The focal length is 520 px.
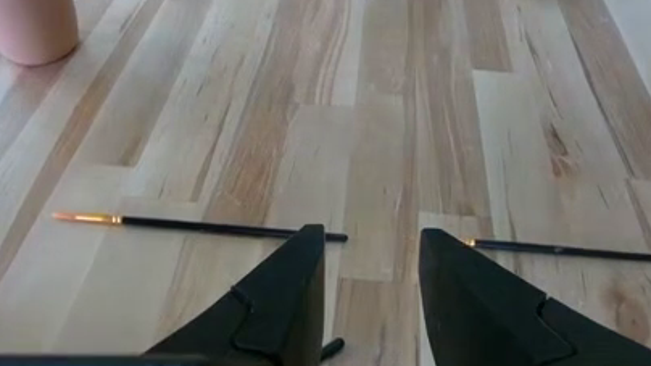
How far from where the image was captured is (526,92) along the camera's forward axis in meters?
0.388

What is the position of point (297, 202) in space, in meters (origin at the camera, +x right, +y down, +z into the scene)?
(-0.017, 0.012, 0.316)

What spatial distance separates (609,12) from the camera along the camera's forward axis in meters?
0.466

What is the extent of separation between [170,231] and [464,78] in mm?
245

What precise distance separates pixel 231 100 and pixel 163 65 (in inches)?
2.77

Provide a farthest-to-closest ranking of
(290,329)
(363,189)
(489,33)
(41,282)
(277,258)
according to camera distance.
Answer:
(489,33) > (363,189) > (41,282) > (277,258) > (290,329)

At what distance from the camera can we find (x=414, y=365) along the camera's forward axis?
25.3cm

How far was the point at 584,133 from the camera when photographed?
0.360m

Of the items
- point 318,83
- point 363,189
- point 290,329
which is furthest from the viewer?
point 318,83

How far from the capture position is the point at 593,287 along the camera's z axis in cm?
28.2

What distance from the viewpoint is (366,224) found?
0.306 metres

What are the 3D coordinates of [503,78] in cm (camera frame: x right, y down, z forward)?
(13.7, -8.1, 39.9)

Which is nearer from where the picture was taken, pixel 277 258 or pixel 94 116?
pixel 277 258

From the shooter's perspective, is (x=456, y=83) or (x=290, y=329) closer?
(x=290, y=329)

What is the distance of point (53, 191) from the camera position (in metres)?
0.318

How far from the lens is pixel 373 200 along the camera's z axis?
1.044 feet

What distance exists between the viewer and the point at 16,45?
0.380 metres

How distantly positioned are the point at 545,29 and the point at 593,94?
0.286 feet

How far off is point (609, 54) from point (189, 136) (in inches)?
13.46

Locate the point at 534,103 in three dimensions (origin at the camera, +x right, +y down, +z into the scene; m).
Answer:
(0.153, -0.058, 0.380)

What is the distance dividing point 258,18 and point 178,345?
0.418 m

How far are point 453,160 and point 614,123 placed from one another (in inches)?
5.06
